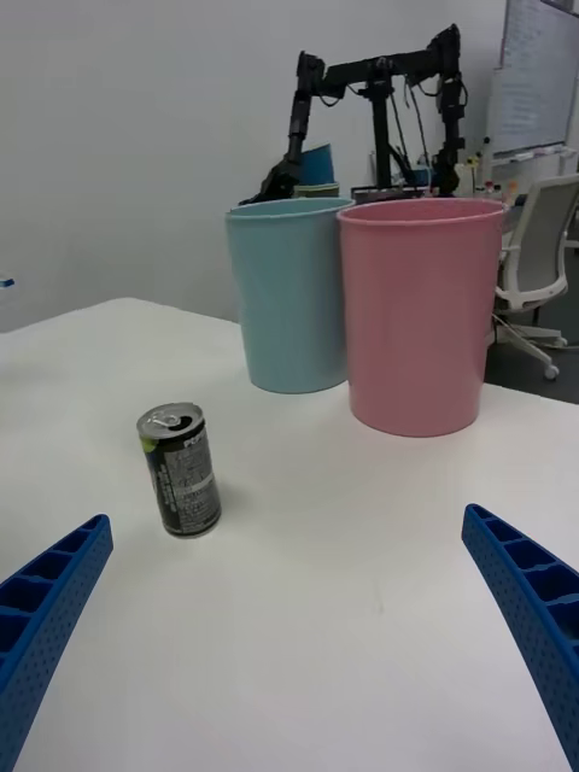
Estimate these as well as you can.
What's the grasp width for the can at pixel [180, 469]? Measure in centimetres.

4.9 cm

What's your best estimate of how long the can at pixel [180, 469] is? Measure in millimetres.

115 mm

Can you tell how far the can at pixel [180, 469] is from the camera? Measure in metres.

0.367 m

